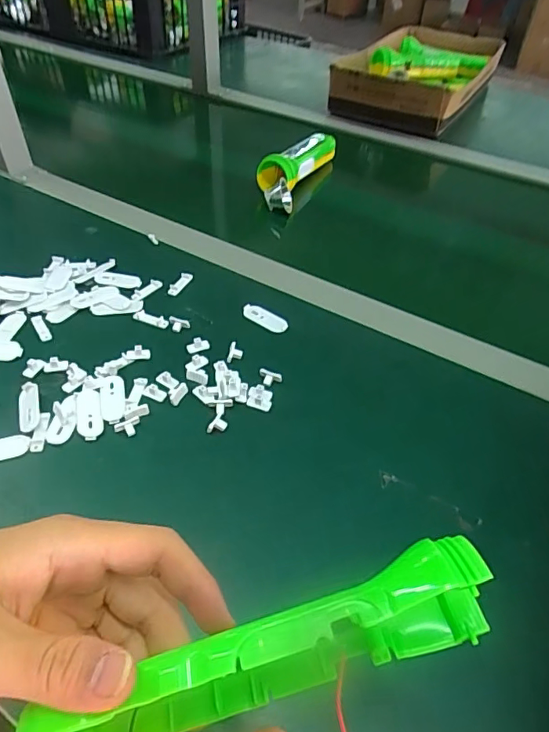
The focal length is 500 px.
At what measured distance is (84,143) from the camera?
3.599 feet

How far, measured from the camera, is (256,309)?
50.7 centimetres

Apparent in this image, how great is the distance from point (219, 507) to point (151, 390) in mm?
115

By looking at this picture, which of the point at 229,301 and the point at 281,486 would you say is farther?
the point at 229,301

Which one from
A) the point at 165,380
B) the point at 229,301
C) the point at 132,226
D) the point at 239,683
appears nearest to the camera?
the point at 239,683

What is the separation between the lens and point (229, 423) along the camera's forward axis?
0.408 metres

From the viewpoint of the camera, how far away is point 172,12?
1.220 metres

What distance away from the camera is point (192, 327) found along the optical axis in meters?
0.490

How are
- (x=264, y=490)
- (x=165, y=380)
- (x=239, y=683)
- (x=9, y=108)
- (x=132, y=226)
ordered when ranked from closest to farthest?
(x=239, y=683)
(x=264, y=490)
(x=165, y=380)
(x=132, y=226)
(x=9, y=108)

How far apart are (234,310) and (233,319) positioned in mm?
12

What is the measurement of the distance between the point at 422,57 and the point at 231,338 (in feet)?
2.689

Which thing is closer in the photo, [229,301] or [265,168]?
[229,301]

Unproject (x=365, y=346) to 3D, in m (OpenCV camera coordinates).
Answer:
(0.086, -0.018, 0.472)

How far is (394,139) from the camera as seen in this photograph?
878 millimetres

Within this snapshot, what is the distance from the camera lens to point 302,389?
43.4cm

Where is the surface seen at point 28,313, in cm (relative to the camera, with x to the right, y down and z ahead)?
(-24.2, -5.2, 49.2)

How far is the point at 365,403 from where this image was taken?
428 mm

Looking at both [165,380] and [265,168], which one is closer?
[165,380]

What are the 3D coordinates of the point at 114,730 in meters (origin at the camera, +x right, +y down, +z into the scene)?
(-0.059, 0.135, 0.186)

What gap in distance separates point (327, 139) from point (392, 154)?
6.88 inches

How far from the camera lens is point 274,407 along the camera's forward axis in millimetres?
422

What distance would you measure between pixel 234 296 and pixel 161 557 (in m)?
0.360

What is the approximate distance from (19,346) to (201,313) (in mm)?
171
